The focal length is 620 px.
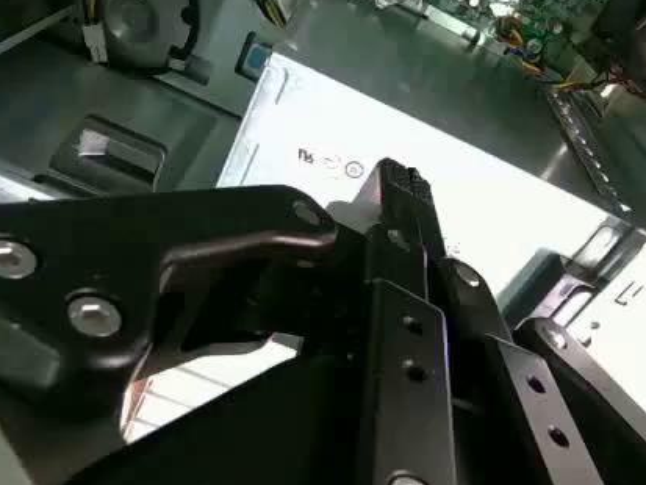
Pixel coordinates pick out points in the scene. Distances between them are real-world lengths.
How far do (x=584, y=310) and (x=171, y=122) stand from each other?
224mm

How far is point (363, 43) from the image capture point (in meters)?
0.239

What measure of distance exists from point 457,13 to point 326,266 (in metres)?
0.240

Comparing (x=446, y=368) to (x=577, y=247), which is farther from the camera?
(x=577, y=247)

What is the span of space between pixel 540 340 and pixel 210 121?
270mm

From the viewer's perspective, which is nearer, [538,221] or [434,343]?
[434,343]

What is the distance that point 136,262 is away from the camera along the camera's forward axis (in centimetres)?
8.4

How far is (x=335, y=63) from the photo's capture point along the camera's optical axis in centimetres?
20.9

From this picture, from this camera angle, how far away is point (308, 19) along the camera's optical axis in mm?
232

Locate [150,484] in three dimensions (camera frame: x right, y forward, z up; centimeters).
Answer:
(-1.7, 6.3, -2.4)

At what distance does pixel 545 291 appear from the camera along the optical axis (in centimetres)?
22.3

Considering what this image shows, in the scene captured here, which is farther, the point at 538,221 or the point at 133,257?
the point at 538,221

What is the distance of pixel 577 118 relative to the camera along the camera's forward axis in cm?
29.5

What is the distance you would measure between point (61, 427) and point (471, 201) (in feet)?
0.554

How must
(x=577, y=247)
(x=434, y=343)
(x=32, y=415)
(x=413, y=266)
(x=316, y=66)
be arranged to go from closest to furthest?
1. (x=32, y=415)
2. (x=434, y=343)
3. (x=413, y=266)
4. (x=316, y=66)
5. (x=577, y=247)

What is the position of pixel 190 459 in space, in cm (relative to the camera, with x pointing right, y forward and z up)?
(-1.4, 6.7, -2.3)

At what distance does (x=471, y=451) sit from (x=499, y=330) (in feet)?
0.102

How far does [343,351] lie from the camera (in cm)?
9.9

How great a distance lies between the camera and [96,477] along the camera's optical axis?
0.062 meters

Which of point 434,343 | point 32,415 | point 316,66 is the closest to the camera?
point 32,415

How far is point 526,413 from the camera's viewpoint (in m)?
0.084

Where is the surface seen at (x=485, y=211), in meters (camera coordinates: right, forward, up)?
(0.057, 0.216, 0.011)

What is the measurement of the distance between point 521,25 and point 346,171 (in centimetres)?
16.0
